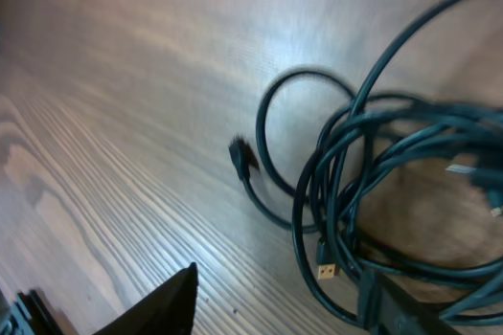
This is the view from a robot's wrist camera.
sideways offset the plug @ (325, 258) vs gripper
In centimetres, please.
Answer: Right: 2.9 cm
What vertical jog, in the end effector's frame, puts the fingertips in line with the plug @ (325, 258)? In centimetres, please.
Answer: Down: 7.3 cm
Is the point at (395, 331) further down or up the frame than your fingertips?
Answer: Down
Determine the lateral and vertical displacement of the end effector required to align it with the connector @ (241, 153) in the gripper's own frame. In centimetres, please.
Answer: Left: 3.5 cm and down: 2.5 cm
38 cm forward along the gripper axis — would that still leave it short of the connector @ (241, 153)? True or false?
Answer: False
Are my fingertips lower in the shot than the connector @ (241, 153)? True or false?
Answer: True
